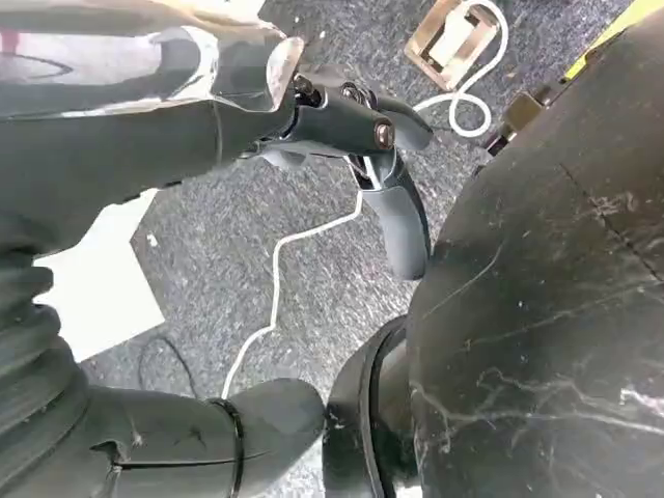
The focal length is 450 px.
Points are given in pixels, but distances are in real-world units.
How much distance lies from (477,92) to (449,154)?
0.09 m

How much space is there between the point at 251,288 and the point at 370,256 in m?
0.29

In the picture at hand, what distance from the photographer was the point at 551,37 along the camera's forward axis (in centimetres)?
53.6

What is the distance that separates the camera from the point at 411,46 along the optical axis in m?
0.65

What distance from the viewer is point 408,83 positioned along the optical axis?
2.183 feet

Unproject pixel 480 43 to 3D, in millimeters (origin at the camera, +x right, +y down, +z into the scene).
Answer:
(202, -280, 589)

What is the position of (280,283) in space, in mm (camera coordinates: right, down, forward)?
(-93, 64, 828)

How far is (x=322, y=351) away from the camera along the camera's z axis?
2.542 feet

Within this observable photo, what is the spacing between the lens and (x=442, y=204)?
0.65m

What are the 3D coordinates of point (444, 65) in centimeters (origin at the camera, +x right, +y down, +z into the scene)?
(16.2, -26.2, 62.5)

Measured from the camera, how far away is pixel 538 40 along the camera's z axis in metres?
0.55

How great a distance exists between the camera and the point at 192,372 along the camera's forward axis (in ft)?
3.42

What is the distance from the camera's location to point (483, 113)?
0.60 metres

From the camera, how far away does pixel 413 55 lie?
2.132 feet

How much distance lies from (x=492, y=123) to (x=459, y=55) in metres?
0.11

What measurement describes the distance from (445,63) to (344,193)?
24.0cm
